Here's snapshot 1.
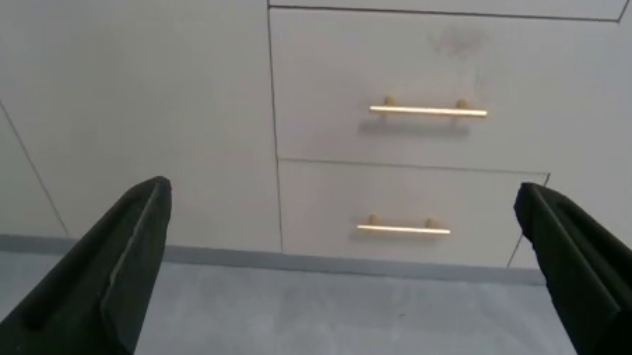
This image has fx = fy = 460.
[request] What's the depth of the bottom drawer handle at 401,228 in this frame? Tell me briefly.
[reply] Somewhere near 0.732 meters.
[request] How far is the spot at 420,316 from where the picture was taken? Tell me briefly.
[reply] About 0.804 meters.
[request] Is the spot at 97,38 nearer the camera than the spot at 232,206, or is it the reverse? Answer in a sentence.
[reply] The spot at 97,38 is nearer.
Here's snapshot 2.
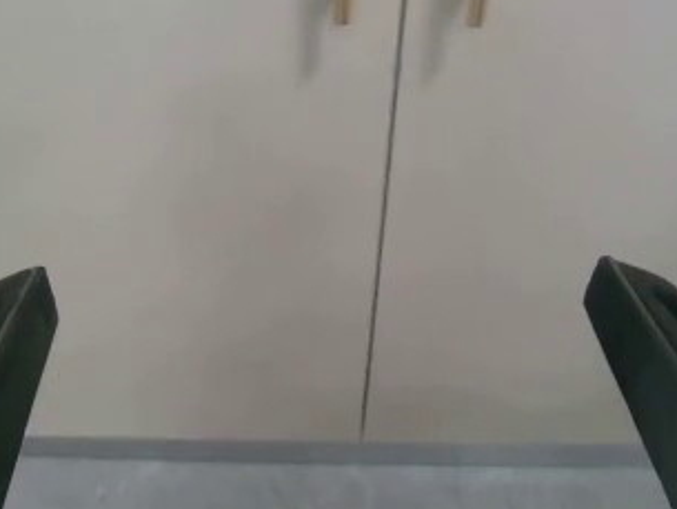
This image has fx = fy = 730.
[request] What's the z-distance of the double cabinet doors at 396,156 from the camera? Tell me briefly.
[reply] Approximately 0.515 meters.
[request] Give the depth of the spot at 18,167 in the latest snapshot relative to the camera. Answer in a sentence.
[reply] That's 0.497 meters.
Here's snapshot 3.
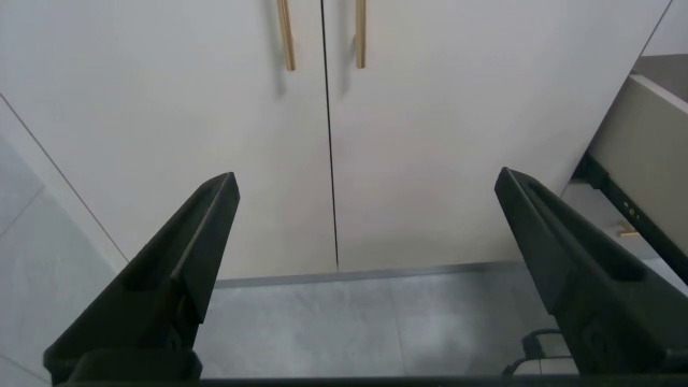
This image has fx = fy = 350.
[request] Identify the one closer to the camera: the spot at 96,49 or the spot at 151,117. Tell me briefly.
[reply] The spot at 96,49, it seems.
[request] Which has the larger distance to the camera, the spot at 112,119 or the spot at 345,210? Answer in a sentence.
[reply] The spot at 345,210 is farther.
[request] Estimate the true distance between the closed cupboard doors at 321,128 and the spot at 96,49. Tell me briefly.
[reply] Close to 0.262 meters.
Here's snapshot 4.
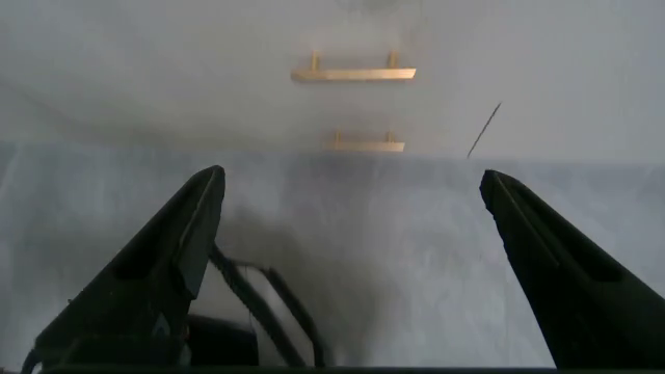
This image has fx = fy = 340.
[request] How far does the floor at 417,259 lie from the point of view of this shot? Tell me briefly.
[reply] Depth: 0.719 meters.
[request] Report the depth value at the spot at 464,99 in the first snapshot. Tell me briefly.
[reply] About 0.598 meters.
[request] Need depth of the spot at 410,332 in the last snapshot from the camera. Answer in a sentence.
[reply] The camera is 0.699 meters from the spot at 410,332 in the last snapshot.
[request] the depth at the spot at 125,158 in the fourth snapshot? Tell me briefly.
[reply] Approximately 0.893 meters.
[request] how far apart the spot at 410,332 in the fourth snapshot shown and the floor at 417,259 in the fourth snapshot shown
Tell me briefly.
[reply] Somewhere around 0.151 meters.
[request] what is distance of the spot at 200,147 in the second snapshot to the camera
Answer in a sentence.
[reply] The depth is 0.497 meters.
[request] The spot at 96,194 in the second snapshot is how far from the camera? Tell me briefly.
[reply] 0.513 meters.
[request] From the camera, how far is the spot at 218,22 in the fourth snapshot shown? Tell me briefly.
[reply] Somewhere near 0.338 meters.
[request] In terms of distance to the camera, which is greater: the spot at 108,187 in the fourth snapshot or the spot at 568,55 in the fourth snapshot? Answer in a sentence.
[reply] The farther one is the spot at 108,187 in the fourth snapshot.
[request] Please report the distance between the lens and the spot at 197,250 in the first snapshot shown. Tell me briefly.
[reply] 0.879 meters from the camera.
